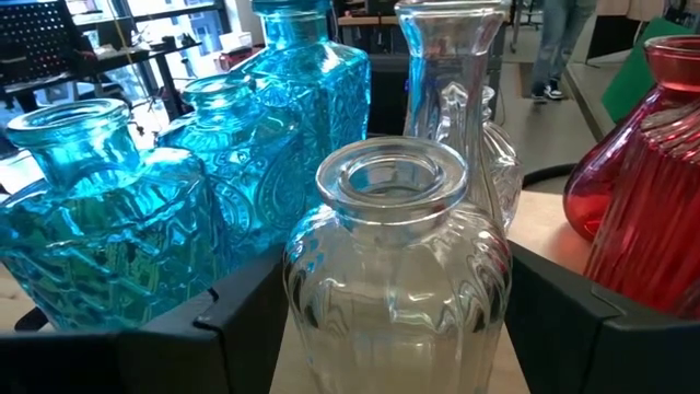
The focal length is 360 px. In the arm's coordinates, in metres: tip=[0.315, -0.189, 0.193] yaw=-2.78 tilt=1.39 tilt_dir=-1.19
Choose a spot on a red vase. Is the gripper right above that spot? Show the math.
Red vase: pixel (672, 50)
Spot straight below the gripper: (391, 256)
Offset right in the image ≈ 0.124 m
Offset up in the image ≈ 0.073 m
Image right, in the arm's axes = (cos(yaw), sin(yaw)) = (cos(-2.78), sin(-2.78)) = (-0.935, -0.354)
Image up, in the arm's axes = (-sin(yaw), cos(yaw)) = (0.354, -0.935)
Move = offset right × image right + offset up × image up = 0.124 × (-0.935, -0.354) + 0.073 × (0.354, -0.935) = (-0.090, -0.112) m
New position = tip + move = (0.315, -0.189) + (-0.090, -0.112) = (0.225, -0.301) m
Distance to move = √((-0.090)² + (-0.112)²) = 0.144 m
Lined up (within 0.02 m)? 0.144 ≥ 0.02, so no
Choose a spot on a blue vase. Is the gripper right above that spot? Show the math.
Blue vase: pixel (113, 251)
Spot straight below the gripper: (391, 256)
Offset right in the image ≈ -0.082 m
Offset up in the image ≈ -0.004 m
Image right, in the arm's axes = (cos(yaw), sin(yaw)) = (cos(-2.78), sin(-2.78)) = (-0.935, -0.354)
Image up, in the arm's axes = (-sin(yaw), cos(yaw)) = (0.354, -0.935)
Move = offset right × image right + offset up × image up = -0.082 × (-0.935, -0.354) + (-0.004) × (0.354, -0.935) = (0.075, 0.033) m
New position = tip + move = (0.315, -0.189) + (0.075, 0.033) = (0.390, -0.156) m
Distance to move = √(0.075² + 0.033²) = 0.082 m
Lined up (within 0.02 m)? 0.082 ≥ 0.02, so no
